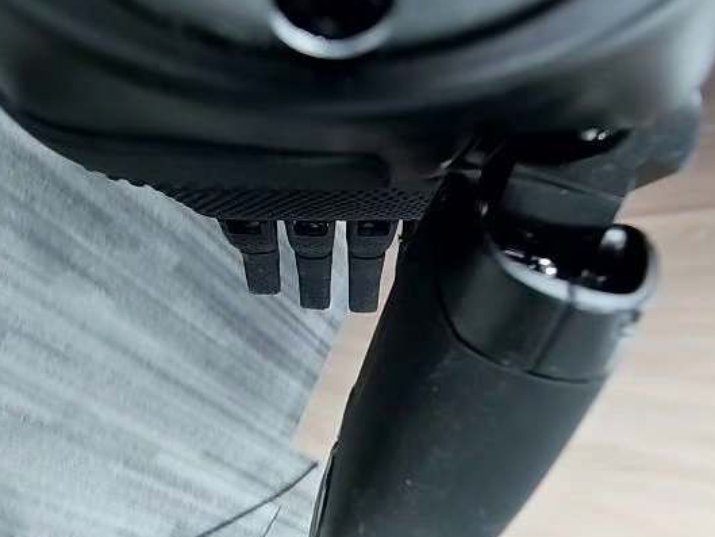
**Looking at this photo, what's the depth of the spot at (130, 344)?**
Roughly 59 cm.

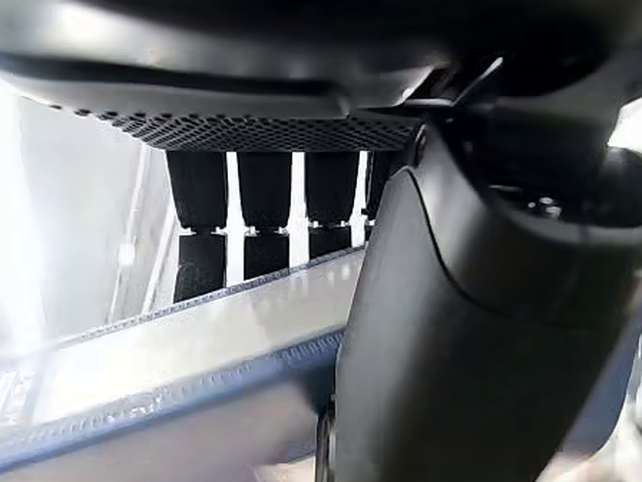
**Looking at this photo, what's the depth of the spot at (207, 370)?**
Roughly 9 cm.

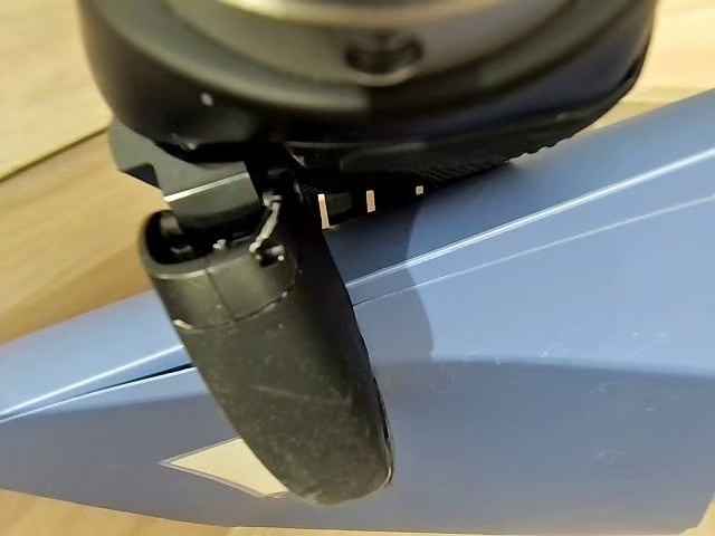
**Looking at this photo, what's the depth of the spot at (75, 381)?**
Roughly 11 cm.

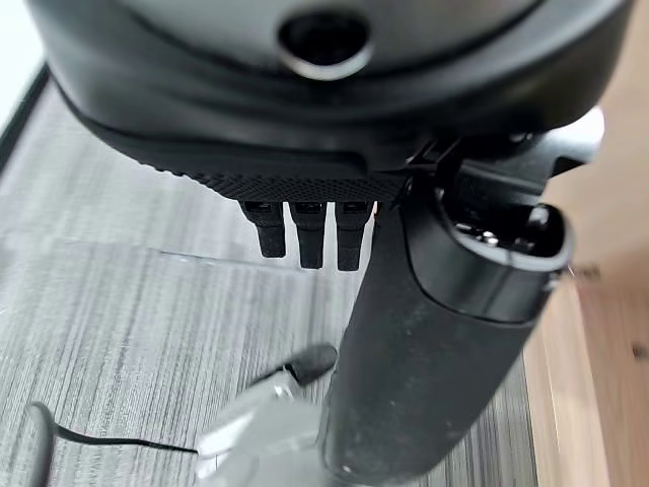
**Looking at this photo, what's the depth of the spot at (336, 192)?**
Roughly 8 cm.

